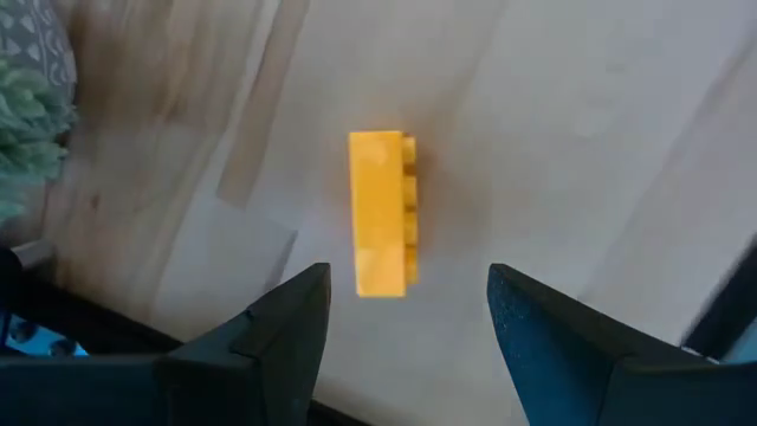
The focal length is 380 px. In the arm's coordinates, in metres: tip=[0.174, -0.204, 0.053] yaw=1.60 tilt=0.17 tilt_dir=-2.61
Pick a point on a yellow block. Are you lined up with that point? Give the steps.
Yellow block: at (381, 213)
Going straight down, the gripper lands at: (416, 240)
Gap right in the picture ≈ -0.014 m
Gap up in the picture ≈ 0.012 m
Picture right, in the arm's axes = (cos(yaw), sin(yaw)) = (cos(1.60), sin(1.60)) = (-0.029, 1.000)
Picture up, in the arm's axes = (-sin(yaw), cos(yaw)) = (-1.000, -0.029)
Move = gap right × picture right + gap up × picture up = -0.014 × (-0.029, 1.000) + 0.012 × (-1.000, -0.029) = (-0.012, -0.014) m
Goal = tip + move = (0.174, -0.204) + (-0.012, -0.014) = (0.162, -0.218) m
Distance to move = √((-0.012)² + (-0.014)²) = 0.018 m
Lined up (within 0.02 m)? 0.018 < 0.02, so yes
